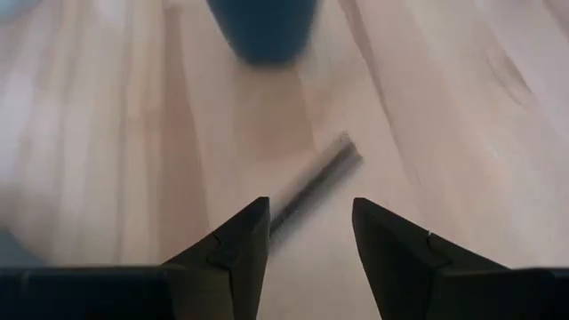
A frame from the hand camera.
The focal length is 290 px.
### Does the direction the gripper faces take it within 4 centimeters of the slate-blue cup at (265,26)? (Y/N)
N.

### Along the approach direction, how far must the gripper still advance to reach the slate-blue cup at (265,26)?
About 84 millimeters.

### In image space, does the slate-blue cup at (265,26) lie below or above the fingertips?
Above.

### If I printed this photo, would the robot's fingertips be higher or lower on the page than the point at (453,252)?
Higher.

